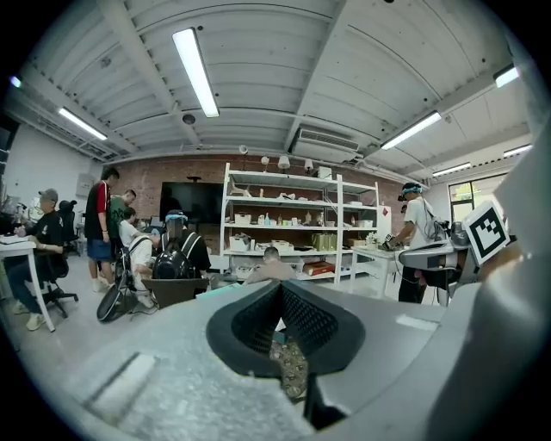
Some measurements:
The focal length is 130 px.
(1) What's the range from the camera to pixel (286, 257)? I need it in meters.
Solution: approximately 2.212 meters
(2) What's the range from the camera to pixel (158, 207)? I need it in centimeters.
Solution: approximately 222.8 centimeters
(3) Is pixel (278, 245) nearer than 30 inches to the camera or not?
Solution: no
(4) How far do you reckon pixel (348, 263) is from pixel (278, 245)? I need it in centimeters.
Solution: approximately 161.6 centimeters
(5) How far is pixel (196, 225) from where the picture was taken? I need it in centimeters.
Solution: approximately 204.6 centimeters
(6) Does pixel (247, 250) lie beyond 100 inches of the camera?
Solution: no
